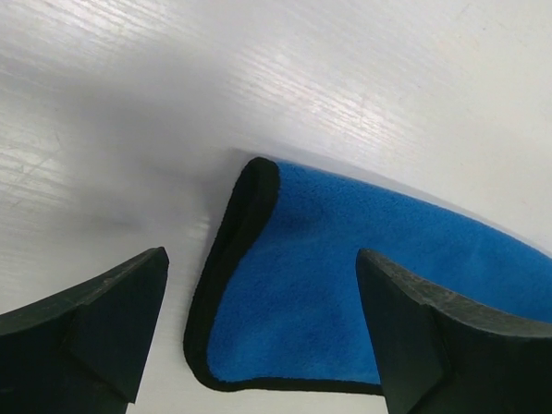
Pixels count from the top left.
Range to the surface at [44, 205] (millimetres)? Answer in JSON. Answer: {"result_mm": 147}
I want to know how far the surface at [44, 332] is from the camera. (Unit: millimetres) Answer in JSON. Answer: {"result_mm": 70}
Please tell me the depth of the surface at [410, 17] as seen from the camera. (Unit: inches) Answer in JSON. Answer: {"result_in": 6.8}
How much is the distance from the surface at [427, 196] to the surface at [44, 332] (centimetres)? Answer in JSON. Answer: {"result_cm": 20.1}
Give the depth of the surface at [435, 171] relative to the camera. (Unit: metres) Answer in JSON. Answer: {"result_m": 0.210}
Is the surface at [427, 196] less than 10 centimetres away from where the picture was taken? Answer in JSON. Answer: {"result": false}
